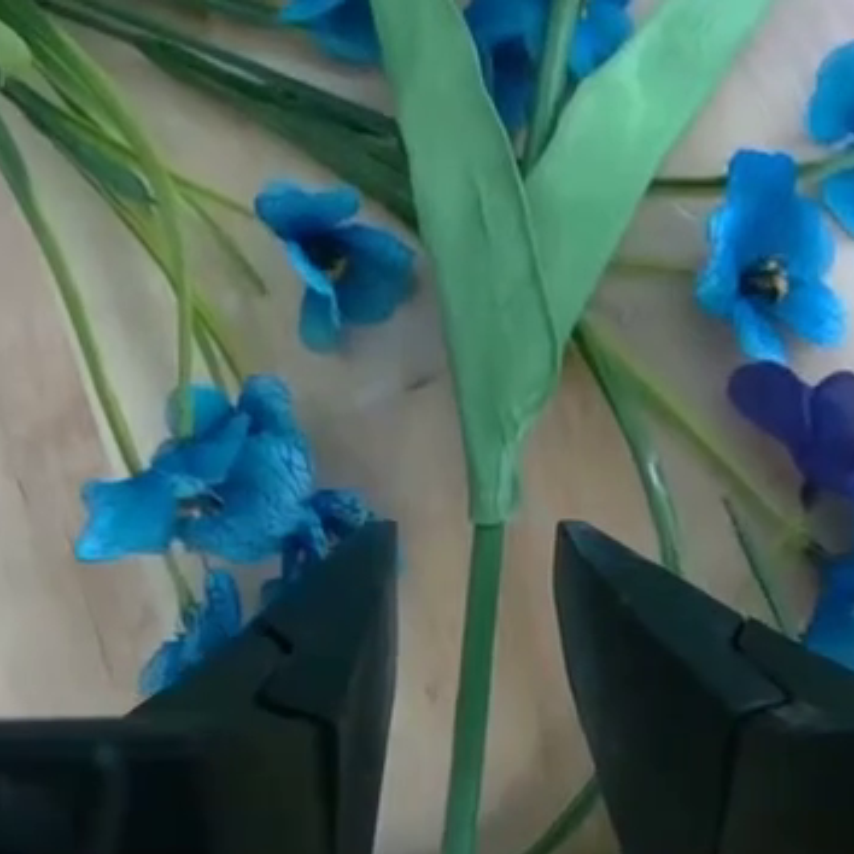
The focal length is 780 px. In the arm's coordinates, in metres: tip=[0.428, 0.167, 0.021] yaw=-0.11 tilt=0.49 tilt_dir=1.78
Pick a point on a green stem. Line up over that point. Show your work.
Green stem: at (474, 695)
Going straight down, the gripper lands at: (500, 555)
Offset right in the picture ≈ -0.005 m
Offset up in the picture ≈ -0.023 m
Picture right, in the arm's axes = (cos(yaw), sin(yaw)) = (cos(-0.11), sin(-0.11)) = (0.994, -0.110)
Picture up, in the arm's axes = (-sin(yaw), cos(yaw)) = (0.110, 0.994)
Move = offset right * picture right + offset up * picture up = -0.005 * (0.994, -0.110) + (-0.023) * (0.110, 0.994) = (-0.008, -0.022) m
Target = tip + move = (0.428, 0.167) + (-0.008, -0.022) = (0.420, 0.145) m
Length of the move = sqrt((-0.008)^2 + (-0.022)^2) = 0.023 m
Lined up before moving (within 0.02 m)? 0.023 >= 0.02, so no
